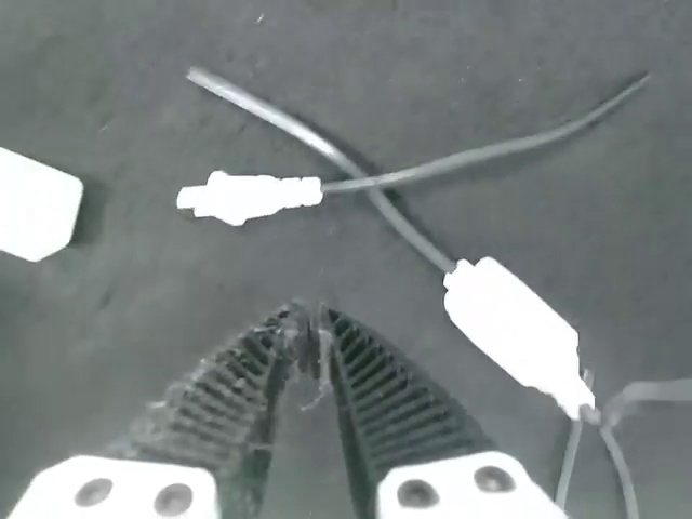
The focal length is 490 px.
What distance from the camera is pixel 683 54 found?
183 mm

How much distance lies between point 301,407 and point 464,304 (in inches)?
3.70

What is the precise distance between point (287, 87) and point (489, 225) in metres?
0.099

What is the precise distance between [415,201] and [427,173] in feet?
0.040

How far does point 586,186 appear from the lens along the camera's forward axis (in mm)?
200

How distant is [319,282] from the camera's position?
0.703 feet

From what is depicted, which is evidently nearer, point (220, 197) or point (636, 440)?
point (220, 197)

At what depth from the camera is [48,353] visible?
0.226 m

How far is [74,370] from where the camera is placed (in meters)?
0.229

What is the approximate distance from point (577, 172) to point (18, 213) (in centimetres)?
22.0

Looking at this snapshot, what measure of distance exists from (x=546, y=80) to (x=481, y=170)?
0.131 feet

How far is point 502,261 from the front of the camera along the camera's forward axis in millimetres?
211

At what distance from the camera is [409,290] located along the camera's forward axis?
0.707 ft

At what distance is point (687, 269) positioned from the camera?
213 millimetres

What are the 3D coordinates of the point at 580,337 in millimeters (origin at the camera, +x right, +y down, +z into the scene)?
(109, 39, 223)

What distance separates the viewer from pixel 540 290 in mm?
215

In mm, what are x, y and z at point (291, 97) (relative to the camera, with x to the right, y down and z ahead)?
(-18, -59, 187)

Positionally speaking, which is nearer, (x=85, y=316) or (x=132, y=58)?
(x=132, y=58)

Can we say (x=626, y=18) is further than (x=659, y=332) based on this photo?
No

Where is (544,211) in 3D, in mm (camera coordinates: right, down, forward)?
(84, -17, 203)

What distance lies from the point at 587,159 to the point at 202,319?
175 millimetres
